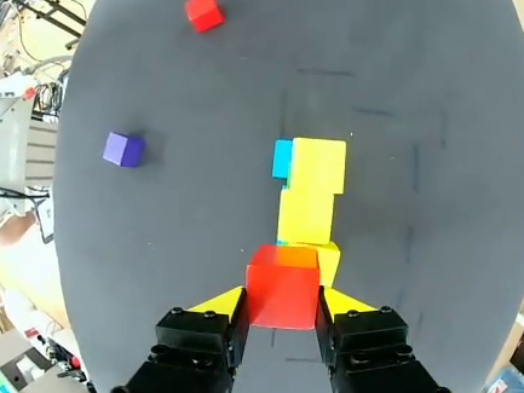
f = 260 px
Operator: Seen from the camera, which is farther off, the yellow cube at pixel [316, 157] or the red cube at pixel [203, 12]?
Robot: red cube
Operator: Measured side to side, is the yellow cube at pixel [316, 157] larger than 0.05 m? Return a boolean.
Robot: False
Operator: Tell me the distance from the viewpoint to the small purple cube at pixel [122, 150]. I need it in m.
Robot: 0.209
